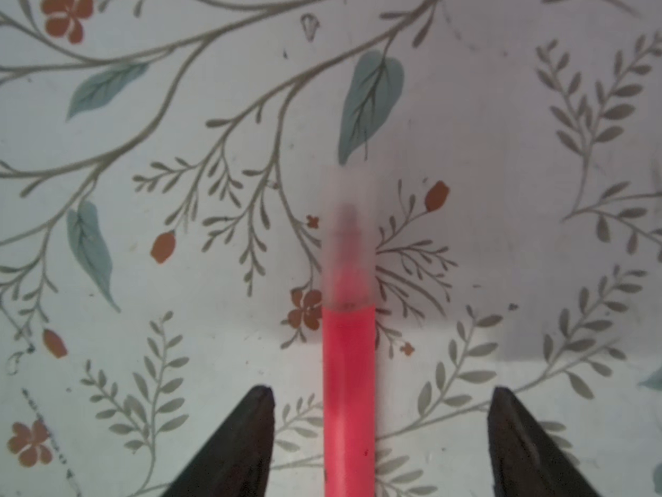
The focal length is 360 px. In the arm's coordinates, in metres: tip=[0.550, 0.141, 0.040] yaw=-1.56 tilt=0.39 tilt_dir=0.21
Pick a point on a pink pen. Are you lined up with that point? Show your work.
Pink pen: pixel (347, 283)
Going straight down, the gripper lands at: (381, 381)
Gap right in the image ≈ -0.010 m
Gap up in the image ≈ 0.027 m
Image right, in the arm's axes = (cos(yaw), sin(yaw)) = (cos(-1.56), sin(-1.56)) = (0.011, -1.000)
Image up, in the arm's axes = (-sin(yaw), cos(yaw)) = (1.000, 0.011)
Move = gap right · image right + gap up · image up = -0.010 · (0.011, -1.000) + 0.027 · (1.000, 0.011) = (0.027, 0.010) m
New position = tip + move = (0.550, 0.141) + (0.027, 0.010) = (0.577, 0.151) m
Distance to move = √(0.027² + 0.010²) = 0.029 m
Lined up (within 0.02 m)? 0.029 ≥ 0.02, so no
